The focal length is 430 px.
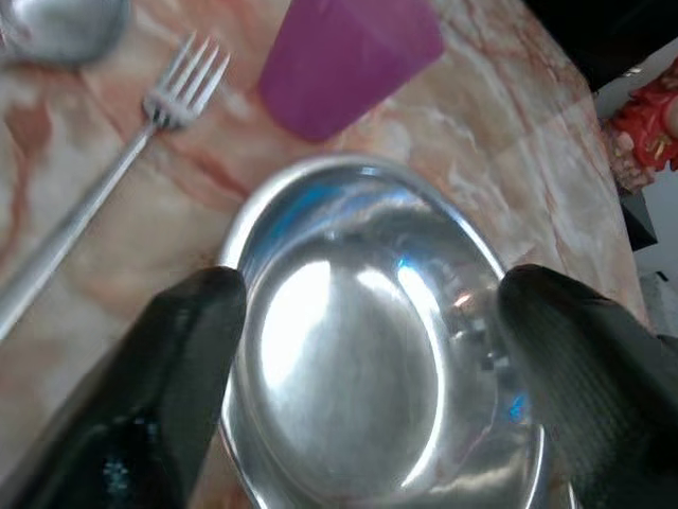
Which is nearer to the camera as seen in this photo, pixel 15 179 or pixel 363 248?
pixel 15 179

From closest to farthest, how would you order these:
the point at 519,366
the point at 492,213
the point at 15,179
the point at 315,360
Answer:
1. the point at 519,366
2. the point at 15,179
3. the point at 315,360
4. the point at 492,213

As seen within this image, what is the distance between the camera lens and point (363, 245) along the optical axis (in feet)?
0.685

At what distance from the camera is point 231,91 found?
0.706 ft

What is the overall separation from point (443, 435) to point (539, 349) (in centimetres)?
13.4

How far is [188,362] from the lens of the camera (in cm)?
6.6

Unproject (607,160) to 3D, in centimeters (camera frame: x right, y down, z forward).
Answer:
(38.9, -13.9, 62.8)

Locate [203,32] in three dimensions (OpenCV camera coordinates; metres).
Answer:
(-0.071, -0.115, 0.220)

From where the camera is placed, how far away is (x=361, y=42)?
0.549 feet

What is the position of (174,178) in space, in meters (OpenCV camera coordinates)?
(-0.069, -0.031, 0.175)

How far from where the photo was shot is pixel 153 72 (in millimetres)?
189

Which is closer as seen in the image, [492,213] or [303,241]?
[303,241]

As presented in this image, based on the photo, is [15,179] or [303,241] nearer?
[15,179]

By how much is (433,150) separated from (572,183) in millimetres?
250

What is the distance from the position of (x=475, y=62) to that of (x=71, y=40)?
1.317 ft

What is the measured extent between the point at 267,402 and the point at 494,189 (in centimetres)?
27.0

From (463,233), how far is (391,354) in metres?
0.068

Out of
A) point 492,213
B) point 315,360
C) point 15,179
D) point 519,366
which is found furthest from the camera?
point 492,213

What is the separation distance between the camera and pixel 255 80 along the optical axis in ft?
0.758

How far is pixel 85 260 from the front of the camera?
0.143 meters

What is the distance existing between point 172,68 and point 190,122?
0.031 metres

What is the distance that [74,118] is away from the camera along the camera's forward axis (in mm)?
161

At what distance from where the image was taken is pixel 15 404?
0.118 meters
